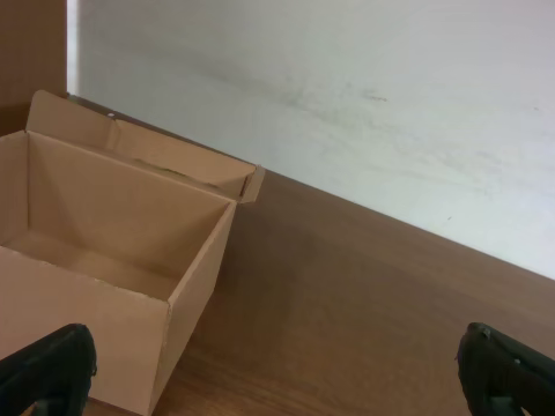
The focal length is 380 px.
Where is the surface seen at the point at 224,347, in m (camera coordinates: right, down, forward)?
(-0.043, 0.114, 0.307)

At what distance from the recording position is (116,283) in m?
0.333

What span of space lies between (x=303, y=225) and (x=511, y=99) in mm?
335

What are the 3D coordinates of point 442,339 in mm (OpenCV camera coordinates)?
(174, 138, 391)

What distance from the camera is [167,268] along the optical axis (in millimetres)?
354

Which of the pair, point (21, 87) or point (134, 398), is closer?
point (134, 398)

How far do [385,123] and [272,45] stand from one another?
0.686ft

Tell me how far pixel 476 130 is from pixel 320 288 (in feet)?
1.114

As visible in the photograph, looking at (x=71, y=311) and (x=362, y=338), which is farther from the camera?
(x=362, y=338)

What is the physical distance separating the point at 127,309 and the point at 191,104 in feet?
1.684

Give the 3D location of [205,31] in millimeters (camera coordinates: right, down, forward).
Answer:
(-114, -278, 591)

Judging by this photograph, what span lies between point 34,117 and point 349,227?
1.325ft

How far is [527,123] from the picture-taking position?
0.516 meters

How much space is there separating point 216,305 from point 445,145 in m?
0.416

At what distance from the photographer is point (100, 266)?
0.346 metres

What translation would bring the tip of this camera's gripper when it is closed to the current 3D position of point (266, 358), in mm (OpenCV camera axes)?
(-9, 91, 214)

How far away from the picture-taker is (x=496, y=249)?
597mm

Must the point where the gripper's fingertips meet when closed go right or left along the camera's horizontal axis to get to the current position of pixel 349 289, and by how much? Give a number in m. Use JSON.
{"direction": "right", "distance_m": 0.082}

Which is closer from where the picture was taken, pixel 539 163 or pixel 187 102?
pixel 539 163

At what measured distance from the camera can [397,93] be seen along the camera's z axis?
549 mm

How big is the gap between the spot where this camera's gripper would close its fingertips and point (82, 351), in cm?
4.7

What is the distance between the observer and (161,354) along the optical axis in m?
0.208

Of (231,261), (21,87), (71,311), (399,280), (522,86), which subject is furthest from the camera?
(21,87)

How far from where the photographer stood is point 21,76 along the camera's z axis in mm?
589

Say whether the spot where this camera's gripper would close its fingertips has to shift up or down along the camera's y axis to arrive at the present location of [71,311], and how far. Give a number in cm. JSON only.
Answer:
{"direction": "down", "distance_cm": 2.2}

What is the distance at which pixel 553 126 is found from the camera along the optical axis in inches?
20.00

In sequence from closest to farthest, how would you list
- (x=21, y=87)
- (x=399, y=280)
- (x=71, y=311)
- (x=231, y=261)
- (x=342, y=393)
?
1. (x=71, y=311)
2. (x=342, y=393)
3. (x=231, y=261)
4. (x=399, y=280)
5. (x=21, y=87)
